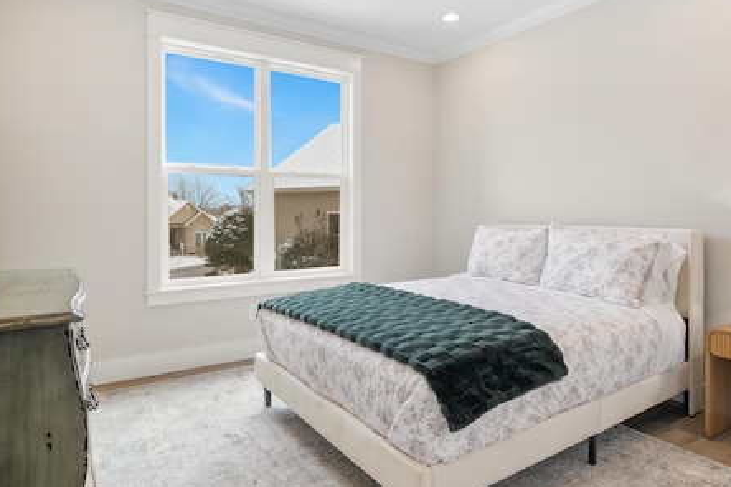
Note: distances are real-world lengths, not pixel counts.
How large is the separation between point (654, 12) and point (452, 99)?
1989 millimetres

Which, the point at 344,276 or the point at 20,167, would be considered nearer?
the point at 20,167

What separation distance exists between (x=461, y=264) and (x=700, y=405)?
90.8 inches

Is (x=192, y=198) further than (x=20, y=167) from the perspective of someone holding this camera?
Yes

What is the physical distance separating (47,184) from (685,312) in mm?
4151

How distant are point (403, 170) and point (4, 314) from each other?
3.85 meters

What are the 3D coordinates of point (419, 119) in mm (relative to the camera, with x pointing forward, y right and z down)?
(4822, 579, -1313)

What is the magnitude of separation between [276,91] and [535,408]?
129 inches

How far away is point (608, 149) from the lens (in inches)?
133

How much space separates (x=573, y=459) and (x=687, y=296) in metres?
1.28

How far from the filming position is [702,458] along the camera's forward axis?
2386 millimetres

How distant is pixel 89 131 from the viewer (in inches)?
127

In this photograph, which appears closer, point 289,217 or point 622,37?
point 622,37

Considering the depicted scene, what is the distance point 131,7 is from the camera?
331 centimetres

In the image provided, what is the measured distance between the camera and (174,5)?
11.4 ft

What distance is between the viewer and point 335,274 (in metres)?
4.42

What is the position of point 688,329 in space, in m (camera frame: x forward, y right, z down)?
(2.83, 1.98, 0.52)

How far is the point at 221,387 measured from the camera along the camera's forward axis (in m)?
3.36

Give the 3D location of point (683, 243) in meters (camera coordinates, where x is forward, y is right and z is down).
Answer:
(2.82, 1.96, -0.01)

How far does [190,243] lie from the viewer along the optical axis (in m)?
3.79

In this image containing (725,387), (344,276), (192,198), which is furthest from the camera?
(344,276)

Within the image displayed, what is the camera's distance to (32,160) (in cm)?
306

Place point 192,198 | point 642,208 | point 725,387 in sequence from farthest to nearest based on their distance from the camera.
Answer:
1. point 192,198
2. point 642,208
3. point 725,387
